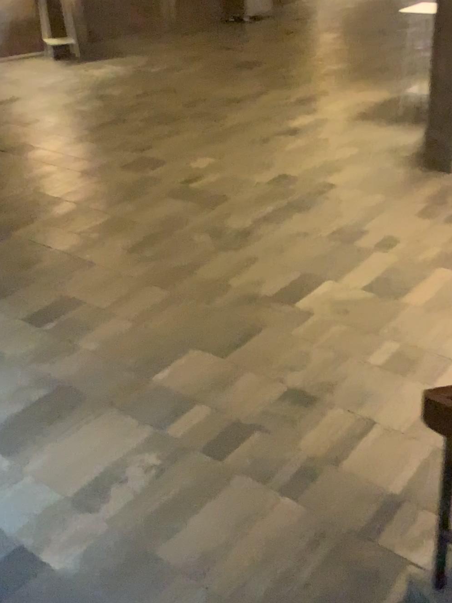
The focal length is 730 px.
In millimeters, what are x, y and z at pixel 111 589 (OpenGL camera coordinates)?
(-468, -1179, -2993)

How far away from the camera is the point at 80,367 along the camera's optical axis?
4.44 m

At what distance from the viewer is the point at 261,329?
4.64 metres

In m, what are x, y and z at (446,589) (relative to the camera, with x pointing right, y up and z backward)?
(0.80, -1.05, -2.61)

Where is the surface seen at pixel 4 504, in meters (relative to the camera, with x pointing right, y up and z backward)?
(-1.04, -0.96, -3.46)

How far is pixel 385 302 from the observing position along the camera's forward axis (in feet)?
15.8

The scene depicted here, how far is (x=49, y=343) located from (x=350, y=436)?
6.77 ft

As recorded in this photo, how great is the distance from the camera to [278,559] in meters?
3.07

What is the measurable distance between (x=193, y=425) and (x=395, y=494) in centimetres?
113

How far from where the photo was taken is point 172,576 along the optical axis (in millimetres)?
3031

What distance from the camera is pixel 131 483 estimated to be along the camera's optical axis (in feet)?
11.6

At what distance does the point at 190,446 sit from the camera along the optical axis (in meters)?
3.75

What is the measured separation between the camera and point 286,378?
4.20m

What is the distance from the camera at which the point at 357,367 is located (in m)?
4.23
